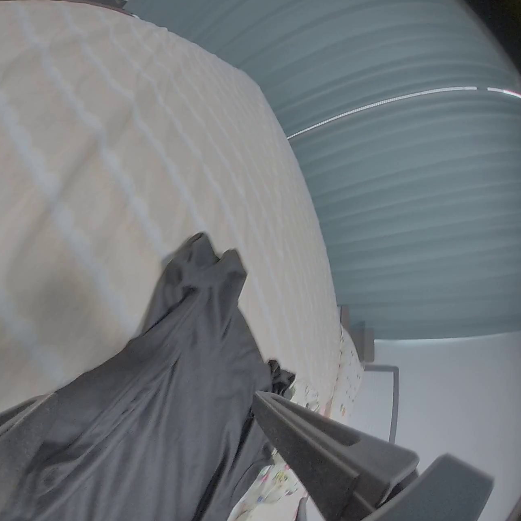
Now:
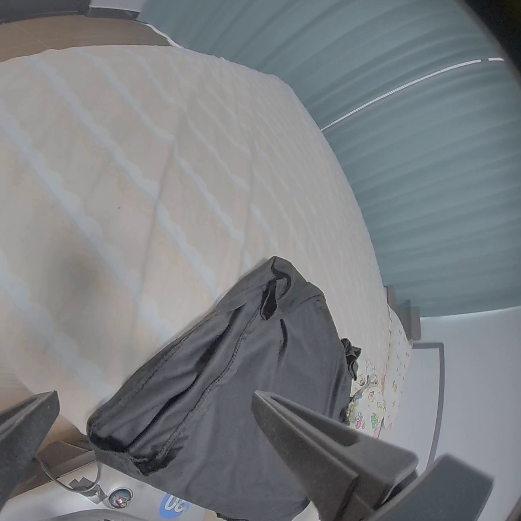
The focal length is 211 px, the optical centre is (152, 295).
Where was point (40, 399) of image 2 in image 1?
on the gripper
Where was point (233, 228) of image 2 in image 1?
[39, 170]
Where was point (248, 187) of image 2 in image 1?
[104, 128]
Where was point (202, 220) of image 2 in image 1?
out of view
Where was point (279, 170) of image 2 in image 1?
[189, 130]
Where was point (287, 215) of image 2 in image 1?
[182, 178]
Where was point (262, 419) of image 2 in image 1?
on the gripper
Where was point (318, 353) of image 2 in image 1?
[217, 382]
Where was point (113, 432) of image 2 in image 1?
moved
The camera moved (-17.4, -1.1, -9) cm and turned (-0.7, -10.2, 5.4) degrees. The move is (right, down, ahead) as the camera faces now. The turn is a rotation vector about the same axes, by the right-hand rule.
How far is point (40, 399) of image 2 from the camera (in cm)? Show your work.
Same point in image 1: it moves with the camera, so can't triangulate
Depth by eye: about 7.9 cm
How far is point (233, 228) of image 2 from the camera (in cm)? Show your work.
Same point in image 1: (39, 170)
Lens distortion: too large to triangulate
Depth by eye: about 24.5 cm
